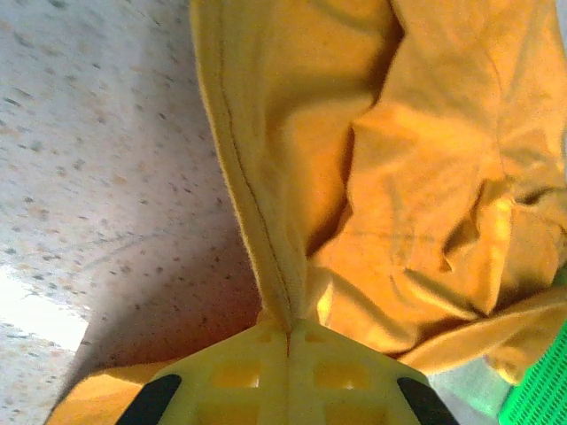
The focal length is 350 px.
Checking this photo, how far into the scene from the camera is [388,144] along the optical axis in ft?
0.65

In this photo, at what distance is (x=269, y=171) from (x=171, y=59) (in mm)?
60

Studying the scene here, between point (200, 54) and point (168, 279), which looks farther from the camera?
point (168, 279)

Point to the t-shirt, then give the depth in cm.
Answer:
[425, 177], 23.0 cm

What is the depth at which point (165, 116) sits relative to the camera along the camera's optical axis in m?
0.13

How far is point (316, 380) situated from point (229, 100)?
0.10m

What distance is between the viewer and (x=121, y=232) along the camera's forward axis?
141mm

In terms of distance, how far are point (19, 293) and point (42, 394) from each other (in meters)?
0.05

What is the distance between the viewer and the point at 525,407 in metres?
0.54

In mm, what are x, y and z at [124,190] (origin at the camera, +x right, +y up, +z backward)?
(-63, 8, -135)

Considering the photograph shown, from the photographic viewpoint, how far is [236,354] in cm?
7.1

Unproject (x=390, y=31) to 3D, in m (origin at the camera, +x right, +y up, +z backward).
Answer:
(0.055, 0.094, -0.178)

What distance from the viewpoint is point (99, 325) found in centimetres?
14.9

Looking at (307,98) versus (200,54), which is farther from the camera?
(307,98)

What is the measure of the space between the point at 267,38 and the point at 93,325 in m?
0.14

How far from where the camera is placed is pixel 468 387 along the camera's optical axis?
0.44 meters

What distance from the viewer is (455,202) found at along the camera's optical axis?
0.26 metres

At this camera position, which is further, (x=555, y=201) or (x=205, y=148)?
(x=555, y=201)
